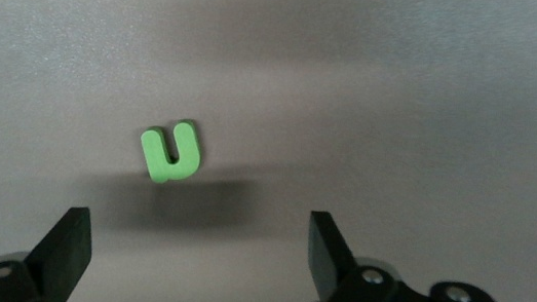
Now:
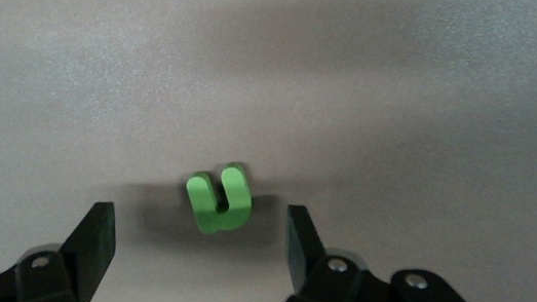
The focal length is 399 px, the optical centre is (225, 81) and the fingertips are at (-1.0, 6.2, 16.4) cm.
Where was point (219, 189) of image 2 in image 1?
[171, 142]
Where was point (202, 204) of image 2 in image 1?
[154, 155]
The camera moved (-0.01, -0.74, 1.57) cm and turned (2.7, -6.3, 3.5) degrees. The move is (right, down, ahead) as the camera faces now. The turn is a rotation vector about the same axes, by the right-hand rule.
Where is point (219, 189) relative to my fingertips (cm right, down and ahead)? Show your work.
Match in image 1: (171, 142)
Lens distortion: small
Without the rotation = (171, 142) rotated by (-2.7, 6.3, -3.5) degrees = (219, 163)
Disparity in y = 163 − 189 = -26 px
Pixels from centre = 163 − 81 = 82 px
Depth = (focal length × move down − pixels from centre × move ahead) / disparity = (399 × (-0.74) − 82 × 1.57) / (-26) = (-295.26 − 128.74) / (-26) = -424 / (-26) = 16.3 cm
Right of the camera = (x − centre x) × depth / focal length = (219 − 225) × 16.3 / 399 = -0.2 cm
Down from the camera = (y − centre y) × depth / focal length = (189 − 81) × 16.3 / 399 = 4.4 cm
Offset = (right, down, depth) − fingertips = (-0.2, 4.4, 16.3) − (-1.0, 6.2, 16.4) = (0.8, -1.8, -0.1) cm
Between the fingers? maybe
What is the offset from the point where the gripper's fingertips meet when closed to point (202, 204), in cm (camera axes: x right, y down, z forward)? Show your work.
Match in image 1: (154, 155)
Lens distortion: small
Without the rotation = (154, 155) rotated by (-2.7, 6.3, -3.5) degrees = (203, 176)
Disparity in y = 176 − 204 = -28 px
Pixels from centre = 176 − 81 = 95 px
Depth = (focal length × move down − pixels from centre × move ahead) / disparity = (399 × (-0.74) − 95 × 1.57) / (-28) = (-295.26 − 149.15) / (-28) = -444.41 / (-28) = 15.9 cm
Right of the camera = (x − centre x) × depth / focal length = (202 − 225) × 15.9 / 399 = -0.9 cm
Down from the camera = (y − centre y) × depth / focal length = (204 − 81) × 15.9 / 399 = 4.9 cm
Offset = (right, down, depth) − fingertips = (-0.9, 4.9, 15.9) − (-1.0, 6.2, 16.4) = (0.1, -1.3, -0.5) cm
Between the fingers? maybe
